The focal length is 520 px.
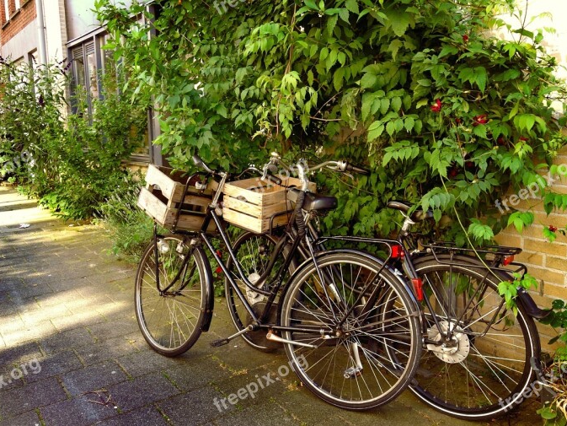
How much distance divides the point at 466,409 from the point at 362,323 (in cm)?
71

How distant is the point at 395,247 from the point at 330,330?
1.96ft

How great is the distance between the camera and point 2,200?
1086cm

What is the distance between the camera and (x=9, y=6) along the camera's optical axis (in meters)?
14.8

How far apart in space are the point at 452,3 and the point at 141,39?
204cm

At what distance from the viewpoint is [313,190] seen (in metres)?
3.35

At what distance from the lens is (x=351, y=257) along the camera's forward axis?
2.79 m

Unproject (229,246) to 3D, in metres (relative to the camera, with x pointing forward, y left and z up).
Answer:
(3.46, 0.36, -0.22)

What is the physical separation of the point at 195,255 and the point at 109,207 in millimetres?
3958

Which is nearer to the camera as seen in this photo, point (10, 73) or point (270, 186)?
point (270, 186)

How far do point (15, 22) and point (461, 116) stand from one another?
1491 centimetres

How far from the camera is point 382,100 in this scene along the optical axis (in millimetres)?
2844

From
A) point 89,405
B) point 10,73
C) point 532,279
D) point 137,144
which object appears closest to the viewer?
point 532,279

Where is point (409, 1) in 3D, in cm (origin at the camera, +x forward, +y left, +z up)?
(256, -61, 103)

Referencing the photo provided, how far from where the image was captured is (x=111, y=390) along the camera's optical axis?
3.15 metres

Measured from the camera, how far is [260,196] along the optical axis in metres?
3.08

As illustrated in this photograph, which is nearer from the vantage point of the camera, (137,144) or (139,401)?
(139,401)

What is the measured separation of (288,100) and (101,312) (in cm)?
255

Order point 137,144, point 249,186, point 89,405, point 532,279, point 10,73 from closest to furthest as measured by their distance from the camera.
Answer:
point 532,279 → point 89,405 → point 249,186 → point 137,144 → point 10,73

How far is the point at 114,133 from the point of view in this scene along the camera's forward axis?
7525 millimetres

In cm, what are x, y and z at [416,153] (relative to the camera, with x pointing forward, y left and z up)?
(281, -71, 32)

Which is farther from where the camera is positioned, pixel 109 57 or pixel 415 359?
pixel 109 57

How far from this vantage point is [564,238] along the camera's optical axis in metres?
2.95
